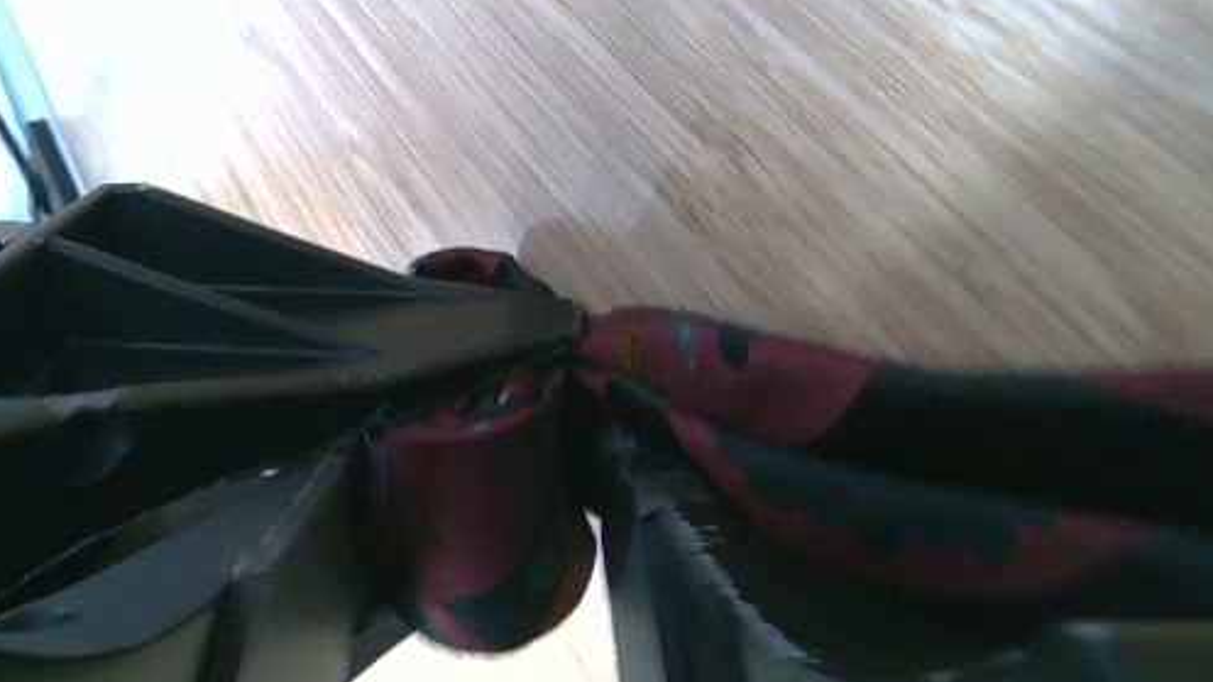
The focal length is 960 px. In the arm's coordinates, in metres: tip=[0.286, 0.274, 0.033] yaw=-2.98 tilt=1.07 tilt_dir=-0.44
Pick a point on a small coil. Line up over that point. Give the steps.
Small coil: at (475, 526)
Spot straight below the gripper: (598, 409)
Error right in the image ≈ 0.018 m (as if seen from straight overhead; perspective puts the point's pixel left of the landing spot)
Error up in the image ≈ -0.001 m
Image right, in the arm's axes = (cos(yaw), sin(yaw)) = (cos(-2.98), sin(-2.98)) = (-0.987, -0.161)
Image up, in the arm's axes = (-sin(yaw), cos(yaw)) = (0.161, -0.987)
Move = error right * image right + error up * image up = 0.018 * (-0.987, -0.161) + (-0.001) * (0.161, -0.987) = (-0.018, -0.002) m
Target = tip + move = (0.286, 0.274) + (-0.018, -0.002) = (0.268, 0.272) m
Length of the move = sqrt((-0.018)^2 + (-0.002)^2) = 0.018 m
Lined up before the move (within 0.02 m)? 0.018 < 0.02, so yes
